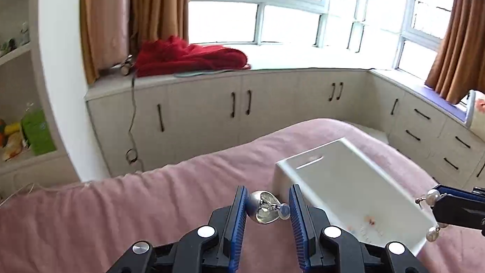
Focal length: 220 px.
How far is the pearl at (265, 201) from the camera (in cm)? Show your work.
Physical span ≈ 1.8 cm
Edge pixels: (263, 190), (271, 222)
Span in pixels = √((271 - 263)² + (222 - 190)²) = 33 px
Depth = focal length · physical span / span in pixels = 220 · 1.8 / 33 = 12.0 cm
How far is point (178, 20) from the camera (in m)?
1.041
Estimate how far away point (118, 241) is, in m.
0.300
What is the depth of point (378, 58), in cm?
191.4
